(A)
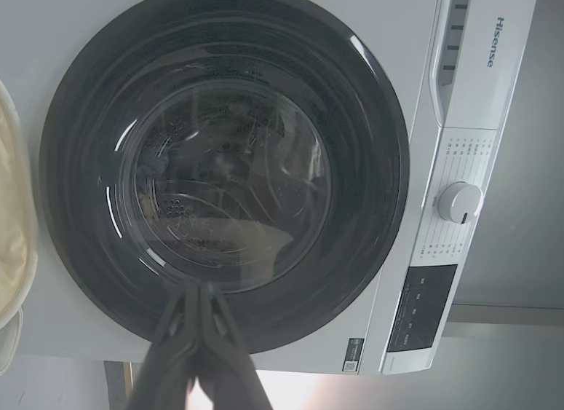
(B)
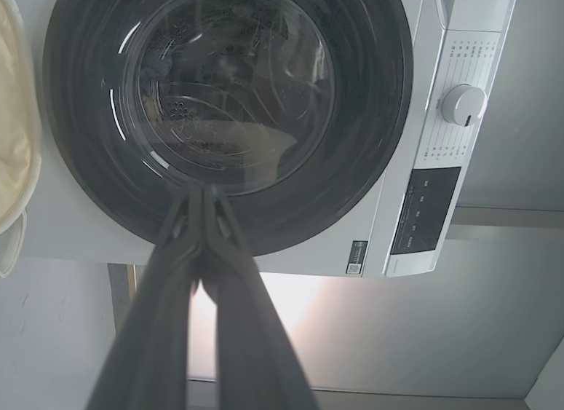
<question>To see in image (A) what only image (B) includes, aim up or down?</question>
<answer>down</answer>
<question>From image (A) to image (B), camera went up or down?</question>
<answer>down</answer>
